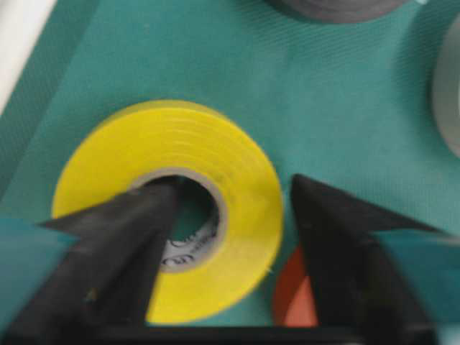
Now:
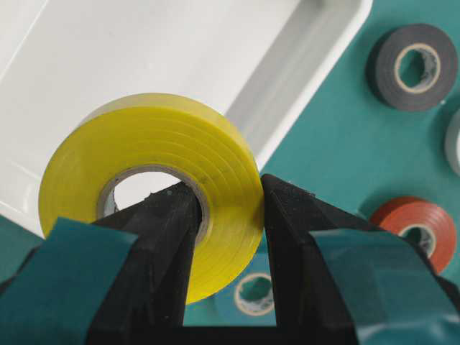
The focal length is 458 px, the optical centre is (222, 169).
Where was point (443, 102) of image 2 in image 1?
out of view
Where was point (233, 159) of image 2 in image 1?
moved
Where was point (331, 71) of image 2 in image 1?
out of view
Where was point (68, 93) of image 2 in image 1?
out of view
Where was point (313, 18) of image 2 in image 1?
out of view
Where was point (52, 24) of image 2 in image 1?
out of view
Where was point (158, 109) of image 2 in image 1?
moved
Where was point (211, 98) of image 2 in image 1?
out of view
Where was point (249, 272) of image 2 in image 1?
out of view
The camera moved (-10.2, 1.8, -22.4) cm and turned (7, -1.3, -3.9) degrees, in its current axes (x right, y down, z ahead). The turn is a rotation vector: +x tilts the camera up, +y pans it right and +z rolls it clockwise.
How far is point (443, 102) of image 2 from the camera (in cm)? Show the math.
Same point in image 1: out of view, so can't triangulate
Depth ~ 37.8 cm
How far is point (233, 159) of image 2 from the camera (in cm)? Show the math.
Same point in image 1: it moved, so can't triangulate
Depth ~ 14.1 cm
